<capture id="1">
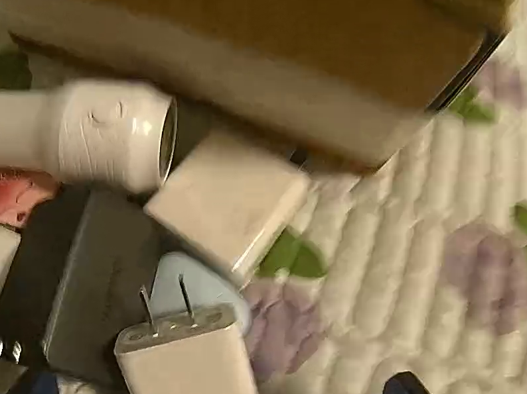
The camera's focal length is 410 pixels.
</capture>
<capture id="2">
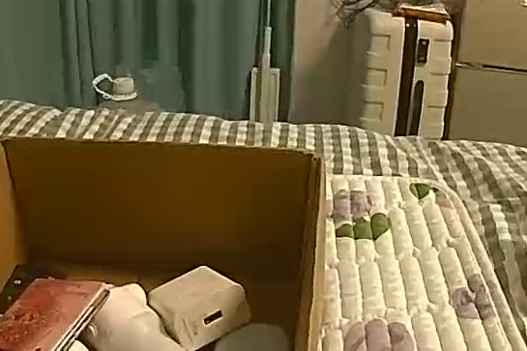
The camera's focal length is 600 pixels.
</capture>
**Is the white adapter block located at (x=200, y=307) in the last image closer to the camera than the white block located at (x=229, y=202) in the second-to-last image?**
No

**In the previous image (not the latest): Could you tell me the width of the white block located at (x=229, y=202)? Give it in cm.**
4.8

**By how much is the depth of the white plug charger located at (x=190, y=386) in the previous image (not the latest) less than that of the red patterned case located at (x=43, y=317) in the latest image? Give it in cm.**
22.4

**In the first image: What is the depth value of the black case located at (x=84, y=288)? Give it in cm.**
12.2

